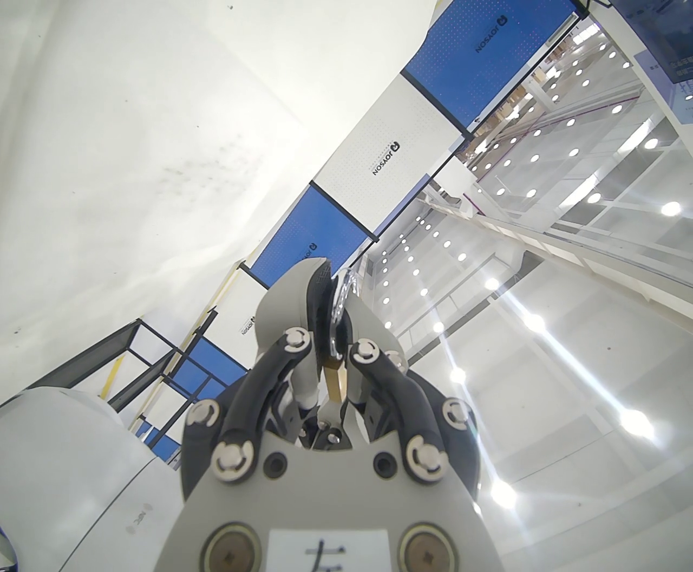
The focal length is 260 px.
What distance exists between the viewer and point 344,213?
3291mm

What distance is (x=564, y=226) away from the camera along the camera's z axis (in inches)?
298.80

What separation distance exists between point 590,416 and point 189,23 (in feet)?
28.018

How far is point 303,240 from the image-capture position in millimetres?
3553

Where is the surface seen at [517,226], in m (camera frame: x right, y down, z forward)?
(6.045, -2.042, 8.520)

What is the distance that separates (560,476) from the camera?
5.355 meters

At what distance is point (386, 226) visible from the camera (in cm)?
324.8

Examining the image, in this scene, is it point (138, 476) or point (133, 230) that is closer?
point (133, 230)

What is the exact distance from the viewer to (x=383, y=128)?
9.118 feet

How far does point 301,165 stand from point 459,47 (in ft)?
10.110

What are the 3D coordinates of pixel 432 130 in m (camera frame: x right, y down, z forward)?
(1.009, -1.660, 2.691)

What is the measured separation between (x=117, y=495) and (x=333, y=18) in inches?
23.35

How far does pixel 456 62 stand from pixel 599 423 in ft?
24.780

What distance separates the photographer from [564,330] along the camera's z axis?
6890 mm

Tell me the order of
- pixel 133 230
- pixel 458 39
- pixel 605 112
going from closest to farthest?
pixel 133 230 < pixel 458 39 < pixel 605 112

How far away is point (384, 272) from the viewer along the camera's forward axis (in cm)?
1150.6

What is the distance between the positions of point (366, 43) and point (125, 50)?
28.2 cm

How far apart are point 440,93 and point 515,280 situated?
7.808 m

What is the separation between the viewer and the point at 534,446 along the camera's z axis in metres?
6.123

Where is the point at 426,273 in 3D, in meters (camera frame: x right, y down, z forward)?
(3.536, -0.518, 10.252)

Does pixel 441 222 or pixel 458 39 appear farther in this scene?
pixel 441 222

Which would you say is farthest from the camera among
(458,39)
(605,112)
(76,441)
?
(605,112)

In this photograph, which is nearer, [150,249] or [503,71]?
[150,249]
